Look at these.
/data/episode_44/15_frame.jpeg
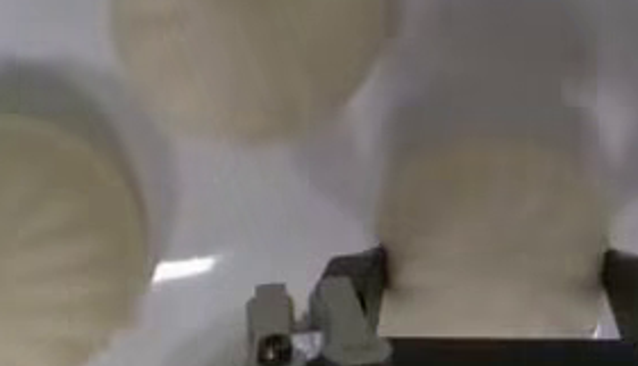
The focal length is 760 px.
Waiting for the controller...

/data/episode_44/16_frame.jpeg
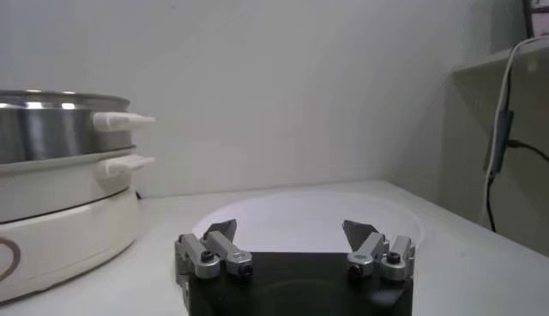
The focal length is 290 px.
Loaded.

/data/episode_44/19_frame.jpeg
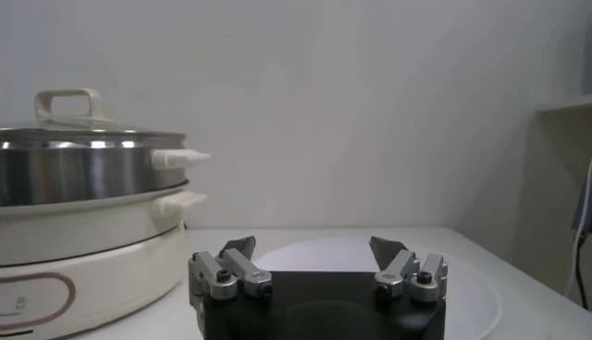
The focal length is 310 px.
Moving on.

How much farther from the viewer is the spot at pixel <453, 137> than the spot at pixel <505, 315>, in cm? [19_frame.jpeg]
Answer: 36.1
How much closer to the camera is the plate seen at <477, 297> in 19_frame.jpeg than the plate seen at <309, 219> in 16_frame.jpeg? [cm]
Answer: 12.4
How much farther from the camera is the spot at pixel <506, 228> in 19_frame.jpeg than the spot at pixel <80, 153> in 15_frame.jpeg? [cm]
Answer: 49.2
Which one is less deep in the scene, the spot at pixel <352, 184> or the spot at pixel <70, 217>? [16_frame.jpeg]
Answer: spot at pixel <70, 217>
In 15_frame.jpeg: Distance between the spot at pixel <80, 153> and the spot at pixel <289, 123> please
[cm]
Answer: 6.1
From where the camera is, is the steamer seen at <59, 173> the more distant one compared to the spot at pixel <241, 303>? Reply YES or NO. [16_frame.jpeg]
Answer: YES
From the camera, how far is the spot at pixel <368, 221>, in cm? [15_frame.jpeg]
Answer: 25.0
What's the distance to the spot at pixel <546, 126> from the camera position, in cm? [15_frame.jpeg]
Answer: 24.2
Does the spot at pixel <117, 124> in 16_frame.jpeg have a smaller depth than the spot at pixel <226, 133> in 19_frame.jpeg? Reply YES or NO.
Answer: YES
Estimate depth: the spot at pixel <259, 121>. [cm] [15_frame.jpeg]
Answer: 24.2
